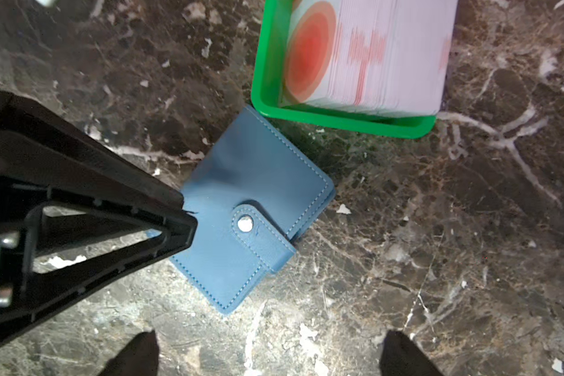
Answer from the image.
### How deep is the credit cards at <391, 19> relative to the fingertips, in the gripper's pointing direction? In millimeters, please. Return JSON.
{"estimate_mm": 106}

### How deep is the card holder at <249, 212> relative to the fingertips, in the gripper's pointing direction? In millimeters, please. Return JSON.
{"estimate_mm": 96}

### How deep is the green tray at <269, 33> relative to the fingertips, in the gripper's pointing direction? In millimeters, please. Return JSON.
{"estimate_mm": 119}

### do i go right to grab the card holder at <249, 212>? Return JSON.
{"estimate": false}

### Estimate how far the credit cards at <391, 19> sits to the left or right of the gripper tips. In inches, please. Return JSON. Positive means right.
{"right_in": 2.4}

